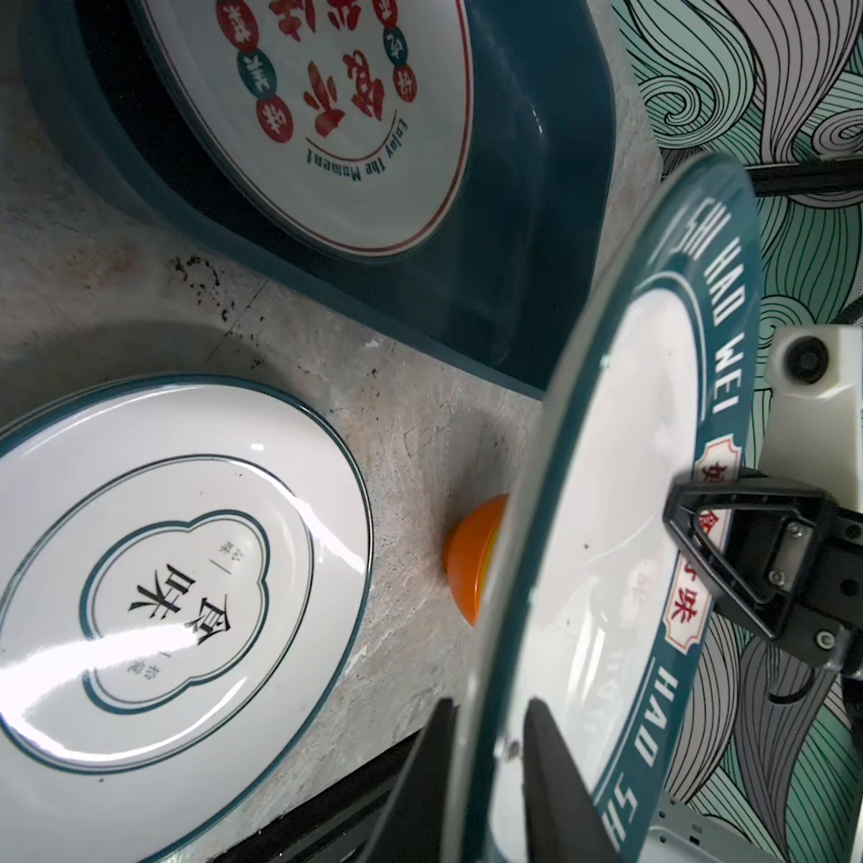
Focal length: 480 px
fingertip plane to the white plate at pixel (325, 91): 22.6 cm
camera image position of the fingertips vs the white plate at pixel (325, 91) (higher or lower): lower
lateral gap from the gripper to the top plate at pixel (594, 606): 3.4 cm right
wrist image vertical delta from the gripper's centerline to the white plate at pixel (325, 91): 12.6 cm up
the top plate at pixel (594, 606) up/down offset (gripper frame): 2.2 cm down
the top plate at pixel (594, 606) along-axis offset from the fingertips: 5.2 cm
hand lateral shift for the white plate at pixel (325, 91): 7.8 cm left
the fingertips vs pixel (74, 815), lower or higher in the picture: higher
